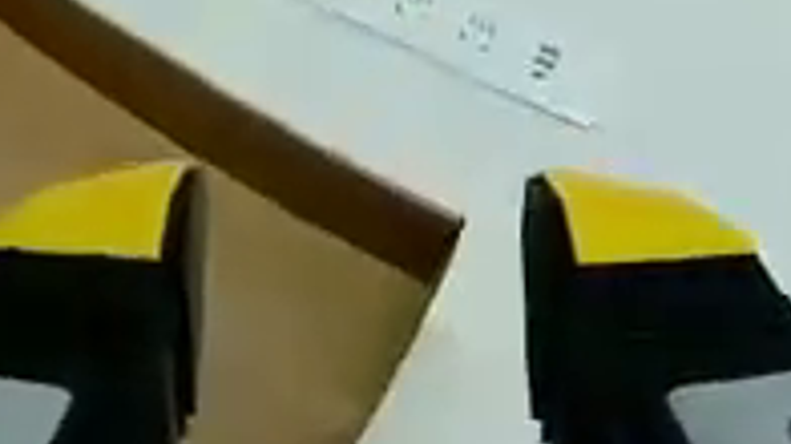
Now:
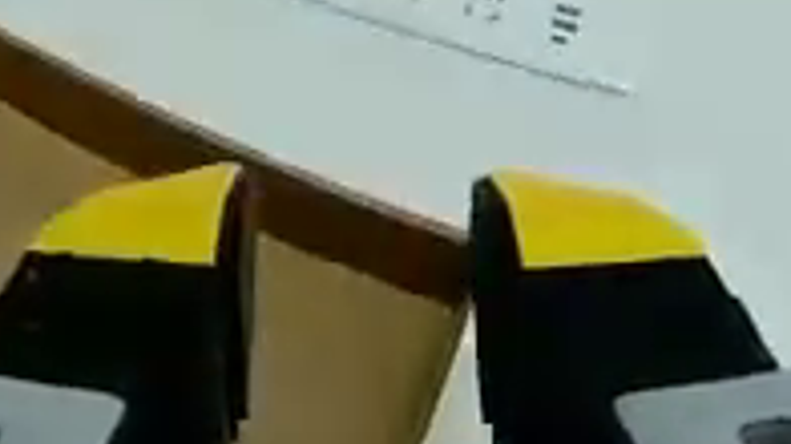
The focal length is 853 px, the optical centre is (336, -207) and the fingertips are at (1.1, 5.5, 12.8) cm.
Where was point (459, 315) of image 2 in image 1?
[428, 290]
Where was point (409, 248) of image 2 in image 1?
[397, 219]
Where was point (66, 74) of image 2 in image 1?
[125, 36]
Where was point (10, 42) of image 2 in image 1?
[85, 9]
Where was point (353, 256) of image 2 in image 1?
[340, 226]
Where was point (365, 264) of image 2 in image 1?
[348, 233]
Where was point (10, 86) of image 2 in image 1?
[68, 46]
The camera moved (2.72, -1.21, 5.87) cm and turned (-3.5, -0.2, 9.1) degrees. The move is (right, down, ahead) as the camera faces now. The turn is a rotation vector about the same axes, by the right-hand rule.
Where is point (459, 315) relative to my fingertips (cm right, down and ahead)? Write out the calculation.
In image 1: (428, 290)
Lens distortion: too large to triangulate
Estimated depth ≈ 25.2 cm
Right of the camera ≈ 4.2 cm
Down from the camera ≈ 18.0 cm
From the fingertips = (right, down, depth) - fingertips = (4.2, 18.0, 25.2) - (1.1, 5.5, 12.8) = (3.1, 12.5, 12.4) cm
Between the fingers? no
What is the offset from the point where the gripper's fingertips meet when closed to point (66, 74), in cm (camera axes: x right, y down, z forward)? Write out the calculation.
In image 1: (125, 36)
Lens distortion: too large to triangulate
Estimated depth ≈ 29.9 cm
Right of the camera ≈ -10.3 cm
Down from the camera ≈ 10.7 cm
From the fingertips = (right, down, depth) - fingertips = (-10.3, 10.7, 29.9) - (1.1, 5.5, 12.8) = (-11.4, 5.2, 17.1) cm
Between the fingers? no
